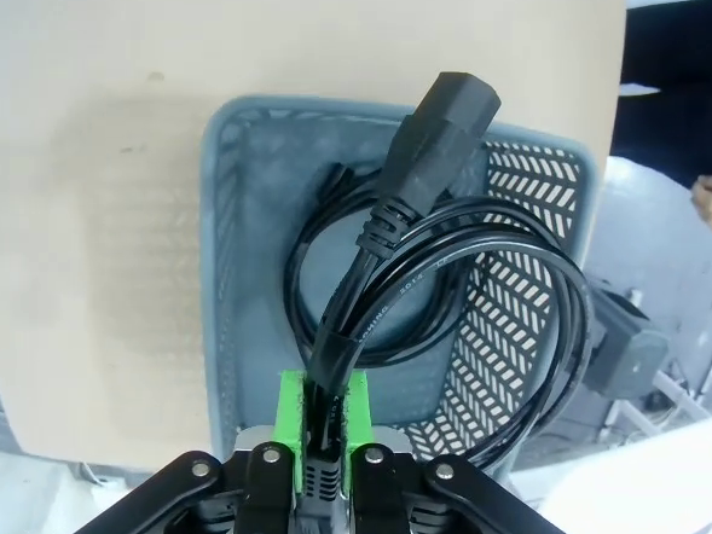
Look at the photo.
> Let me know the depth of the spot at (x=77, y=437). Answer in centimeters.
36 centimeters or so.
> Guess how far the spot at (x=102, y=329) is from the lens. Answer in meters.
0.33 meters.
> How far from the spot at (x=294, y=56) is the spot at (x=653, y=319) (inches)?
approx 78 inches
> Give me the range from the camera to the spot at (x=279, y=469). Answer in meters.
About 0.09 meters.
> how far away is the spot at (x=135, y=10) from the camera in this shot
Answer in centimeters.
Around 26 centimeters.
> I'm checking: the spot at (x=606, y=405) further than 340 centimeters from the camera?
No.
